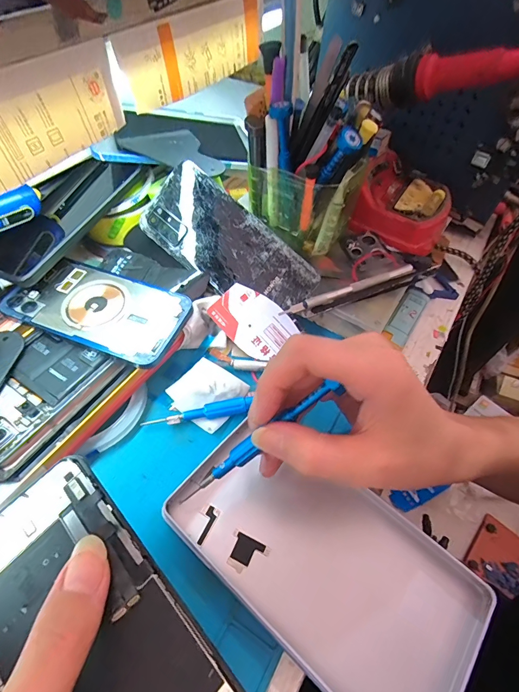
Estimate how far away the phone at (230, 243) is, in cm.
31.2
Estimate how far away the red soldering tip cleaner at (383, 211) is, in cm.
36.7
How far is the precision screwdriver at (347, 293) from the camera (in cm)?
31.4
